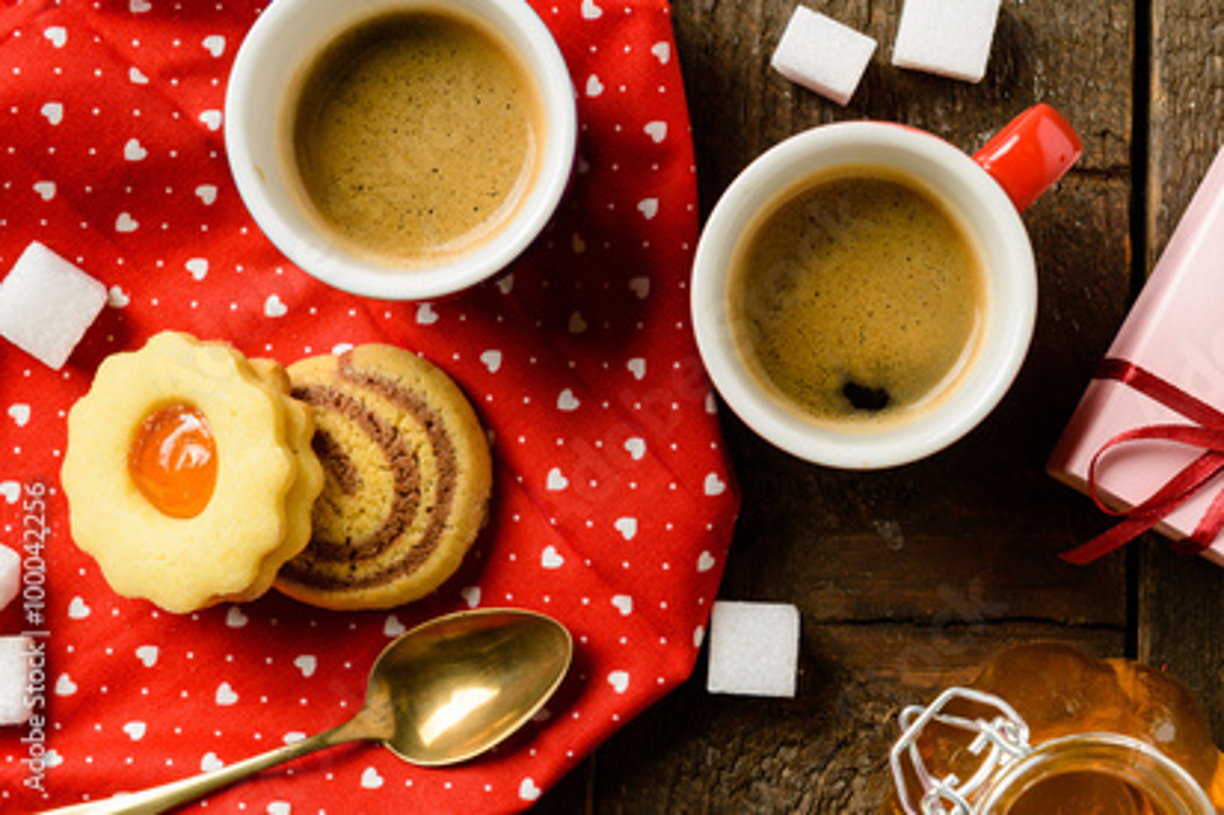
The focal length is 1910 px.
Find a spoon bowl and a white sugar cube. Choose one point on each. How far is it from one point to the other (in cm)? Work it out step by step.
Spoon bowl: pixel (469, 683), depth ≈ 36.8 cm
White sugar cube: pixel (946, 28), depth ≈ 37.2 cm
Offset in the image plane ≈ 15.7 cm
Depth offset = 37.2 − 36.8 = 0.4 cm
Straight-line distance = √(offset in the image plane² + depth offset²) = √(15.7² + 0.4²) = 15.7 cm
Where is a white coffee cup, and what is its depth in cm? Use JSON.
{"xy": [318, 28], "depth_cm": 34.8}
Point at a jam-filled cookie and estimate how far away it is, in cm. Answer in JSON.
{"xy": [191, 472], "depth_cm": 35.6}
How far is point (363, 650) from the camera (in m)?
0.37
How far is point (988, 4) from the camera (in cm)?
37.3
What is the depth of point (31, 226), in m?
0.37
